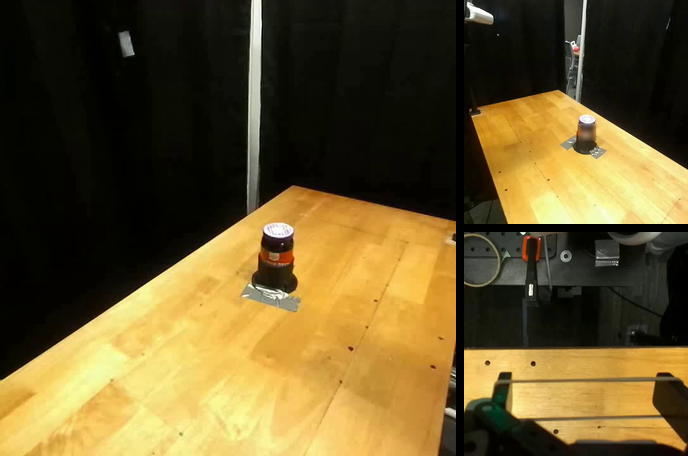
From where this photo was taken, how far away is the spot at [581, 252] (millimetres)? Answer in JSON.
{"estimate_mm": 488}
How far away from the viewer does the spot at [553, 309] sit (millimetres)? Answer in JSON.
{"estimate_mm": 1296}
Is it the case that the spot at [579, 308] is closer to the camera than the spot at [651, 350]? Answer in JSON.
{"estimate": false}
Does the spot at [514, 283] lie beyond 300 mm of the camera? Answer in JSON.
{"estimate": true}
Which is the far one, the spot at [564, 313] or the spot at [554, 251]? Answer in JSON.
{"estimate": "spot at [564, 313]"}
